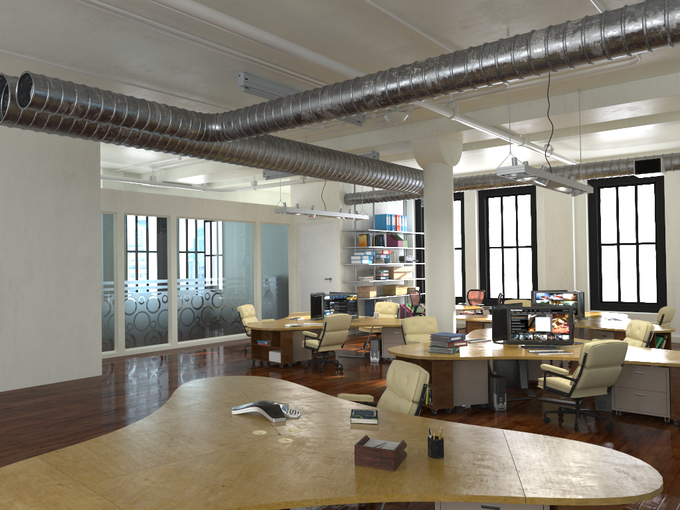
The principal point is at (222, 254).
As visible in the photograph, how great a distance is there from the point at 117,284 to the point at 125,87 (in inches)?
198

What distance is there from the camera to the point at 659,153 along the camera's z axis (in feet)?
45.0

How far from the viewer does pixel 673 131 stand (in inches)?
457

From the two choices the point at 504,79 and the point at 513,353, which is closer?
the point at 504,79

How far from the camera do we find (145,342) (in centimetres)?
1294

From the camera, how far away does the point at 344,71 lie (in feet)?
21.6

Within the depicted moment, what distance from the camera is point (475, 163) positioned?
1520cm

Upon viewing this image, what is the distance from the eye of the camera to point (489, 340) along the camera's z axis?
28.3 feet

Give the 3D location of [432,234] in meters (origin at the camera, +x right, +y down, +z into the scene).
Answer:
(3.82, -0.38, 10.70)

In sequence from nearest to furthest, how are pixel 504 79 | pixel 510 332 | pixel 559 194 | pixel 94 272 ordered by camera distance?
1. pixel 504 79
2. pixel 510 332
3. pixel 94 272
4. pixel 559 194

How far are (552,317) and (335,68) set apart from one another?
4.46 metres

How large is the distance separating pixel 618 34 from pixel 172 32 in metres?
4.13

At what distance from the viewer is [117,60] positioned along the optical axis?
7.30m

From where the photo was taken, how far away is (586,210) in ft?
48.5

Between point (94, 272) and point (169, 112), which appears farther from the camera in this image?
point (94, 272)

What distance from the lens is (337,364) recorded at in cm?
1075

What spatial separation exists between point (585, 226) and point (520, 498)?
14.3 metres

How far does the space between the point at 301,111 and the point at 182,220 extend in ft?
25.9

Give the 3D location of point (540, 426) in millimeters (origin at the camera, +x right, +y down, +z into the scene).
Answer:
(3647, 1969, 6756)

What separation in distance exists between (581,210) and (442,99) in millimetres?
8110

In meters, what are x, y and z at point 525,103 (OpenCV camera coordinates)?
(4.81, -2.41, 9.34)

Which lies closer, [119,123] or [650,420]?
[119,123]

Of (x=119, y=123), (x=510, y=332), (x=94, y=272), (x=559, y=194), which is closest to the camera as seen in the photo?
(x=119, y=123)
